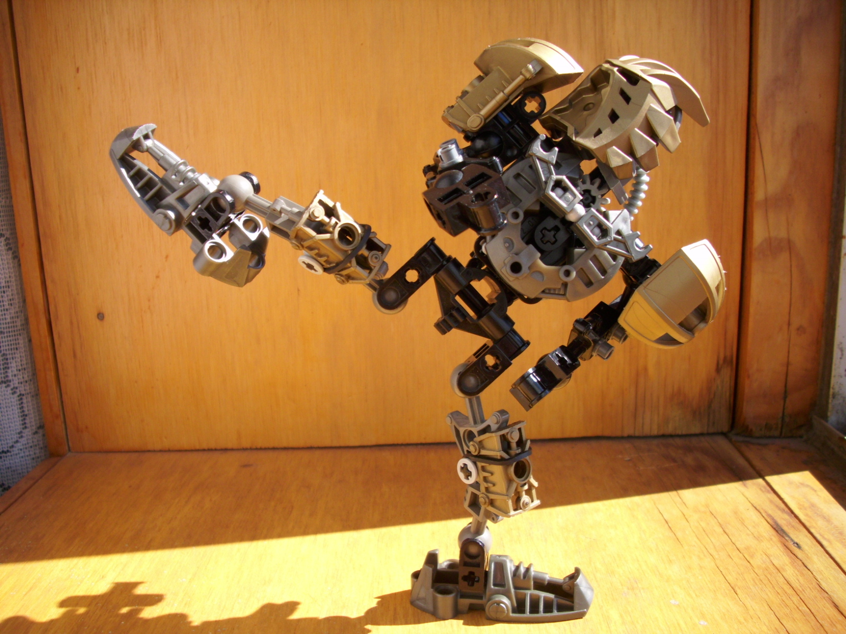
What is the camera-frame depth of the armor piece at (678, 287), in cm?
21.2
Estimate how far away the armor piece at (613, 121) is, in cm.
21.2
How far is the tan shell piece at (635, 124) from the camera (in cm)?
21.2
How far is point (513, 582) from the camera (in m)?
0.213
